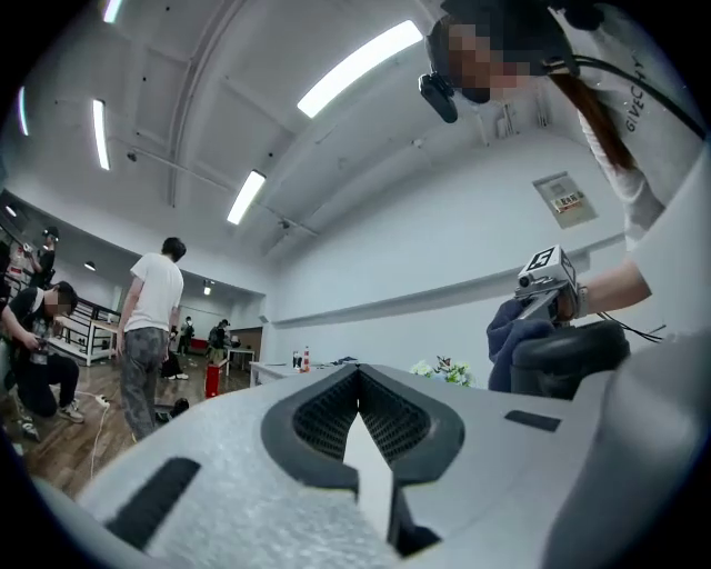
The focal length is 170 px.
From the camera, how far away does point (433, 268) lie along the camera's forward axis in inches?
63.13

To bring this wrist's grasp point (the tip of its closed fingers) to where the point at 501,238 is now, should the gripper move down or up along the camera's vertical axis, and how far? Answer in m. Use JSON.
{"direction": "up", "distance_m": 0.469}

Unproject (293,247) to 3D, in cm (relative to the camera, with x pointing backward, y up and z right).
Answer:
(-372.9, 85.4, -145.9)

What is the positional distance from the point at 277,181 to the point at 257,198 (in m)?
0.549

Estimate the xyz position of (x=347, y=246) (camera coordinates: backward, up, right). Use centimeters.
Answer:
(-252.8, 57.8, -14.5)

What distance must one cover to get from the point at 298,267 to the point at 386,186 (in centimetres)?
225.2

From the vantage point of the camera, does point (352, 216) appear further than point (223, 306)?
No

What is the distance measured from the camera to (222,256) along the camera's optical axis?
124.96 inches

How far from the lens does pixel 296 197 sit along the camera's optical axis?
2636 mm

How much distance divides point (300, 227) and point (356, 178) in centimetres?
137.0

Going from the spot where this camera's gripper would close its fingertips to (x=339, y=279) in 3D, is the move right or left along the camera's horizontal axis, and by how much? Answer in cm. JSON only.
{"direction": "left", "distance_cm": 26.1}

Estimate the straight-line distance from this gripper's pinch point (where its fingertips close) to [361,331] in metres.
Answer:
2.035

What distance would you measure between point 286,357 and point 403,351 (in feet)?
7.977

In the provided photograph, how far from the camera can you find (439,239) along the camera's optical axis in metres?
1.632

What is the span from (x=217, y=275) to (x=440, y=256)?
4.116 metres

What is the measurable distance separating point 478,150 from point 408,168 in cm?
96.5

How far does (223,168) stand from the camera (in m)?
2.054

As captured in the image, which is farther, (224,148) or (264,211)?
(264,211)

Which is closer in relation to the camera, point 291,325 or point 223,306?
point 291,325

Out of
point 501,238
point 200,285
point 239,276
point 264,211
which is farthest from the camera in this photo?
point 200,285

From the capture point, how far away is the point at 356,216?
2.584 meters

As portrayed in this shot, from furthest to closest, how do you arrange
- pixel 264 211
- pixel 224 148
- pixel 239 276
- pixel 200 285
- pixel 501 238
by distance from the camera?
pixel 200 285
pixel 239 276
pixel 264 211
pixel 224 148
pixel 501 238

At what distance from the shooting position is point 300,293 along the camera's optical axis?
3020mm

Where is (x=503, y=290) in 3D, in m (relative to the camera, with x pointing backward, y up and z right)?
(-1.211, -0.059, 1.301)

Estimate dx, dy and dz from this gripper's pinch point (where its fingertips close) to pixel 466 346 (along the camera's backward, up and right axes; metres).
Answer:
(-1.194, -0.505, 0.971)

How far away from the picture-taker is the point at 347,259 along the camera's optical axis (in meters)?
2.450

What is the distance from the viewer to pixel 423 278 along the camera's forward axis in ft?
5.402
